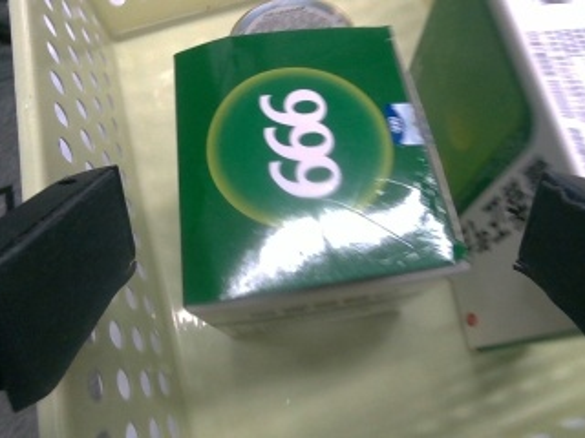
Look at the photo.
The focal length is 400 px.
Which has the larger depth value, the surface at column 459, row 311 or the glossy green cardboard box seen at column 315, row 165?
the surface at column 459, row 311

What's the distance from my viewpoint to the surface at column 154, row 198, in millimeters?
199 mm

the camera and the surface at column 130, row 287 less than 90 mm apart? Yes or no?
no

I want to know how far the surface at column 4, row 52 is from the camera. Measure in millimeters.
1127 mm

